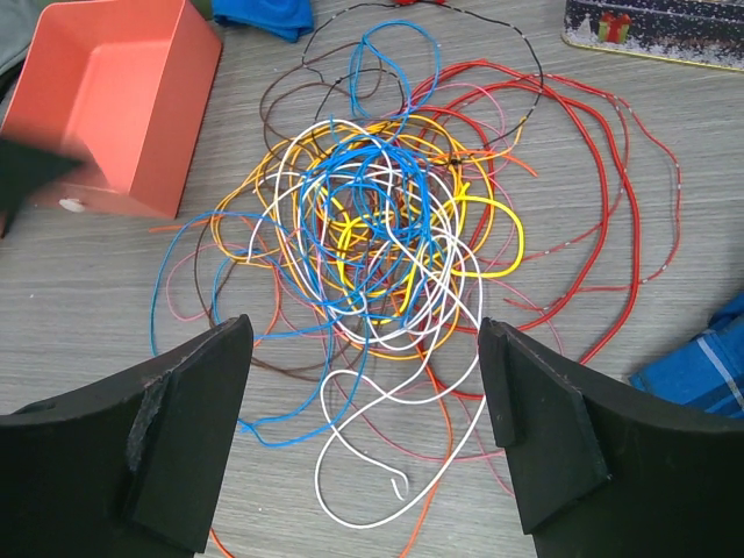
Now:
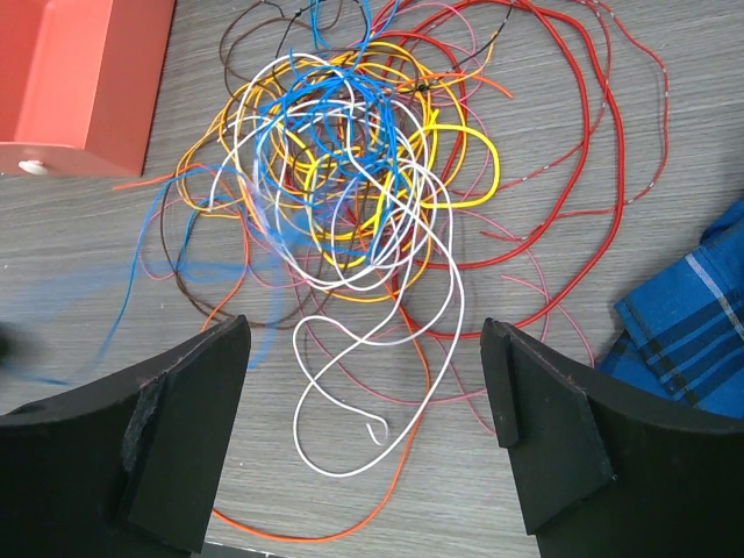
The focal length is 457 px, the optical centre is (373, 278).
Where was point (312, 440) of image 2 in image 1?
[333, 489]
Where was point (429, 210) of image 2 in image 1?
[457, 277]
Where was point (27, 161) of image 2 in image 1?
[66, 198]
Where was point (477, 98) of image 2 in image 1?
[504, 173]
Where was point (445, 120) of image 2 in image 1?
[474, 191]
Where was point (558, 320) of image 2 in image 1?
hidden
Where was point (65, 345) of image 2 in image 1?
[87, 379]
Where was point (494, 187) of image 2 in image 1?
[519, 259]
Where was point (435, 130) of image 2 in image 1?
[464, 201]
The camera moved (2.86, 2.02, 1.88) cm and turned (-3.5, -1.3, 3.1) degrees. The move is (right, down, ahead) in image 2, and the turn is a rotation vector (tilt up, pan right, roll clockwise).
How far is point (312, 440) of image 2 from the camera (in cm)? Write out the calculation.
Same point in image 1: (333, 489)
Lens distortion: small
Without the rotation = (333, 489) rotated by (3.5, 1.3, -3.1) degrees = (355, 457)
Shift in x = 355 − 312 = 43 px
Pixels from centre = 355 − 373 = -18 px
Depth = (focal length × move right − pixels from centre × move ahead) ÷ shift = (457 × 2.86 − (-18) × 1.88) ÷ 43 = (1307.02 − (-33.84)) ÷ 43 = 1340.86 ÷ 43 = 31.2 cm
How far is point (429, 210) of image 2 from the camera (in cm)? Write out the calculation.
Same point in image 1: (457, 277)
Lens distortion: small
Without the rotation = (457, 277) rotated by (3.5, 1.3, -3.1) degrees = (467, 244)
Shift in x = 467 − 429 = 38 px
Pixels from centre = 467 − 373 = 94 px
Depth = (focal length × move right − pixels from centre × move ahead) ÷ shift = (457 × 2.86 − 94 × 1.88) ÷ 38 = (1307.02 − 176.72) ÷ 38 = 1130.3 ÷ 38 = 29.7 cm
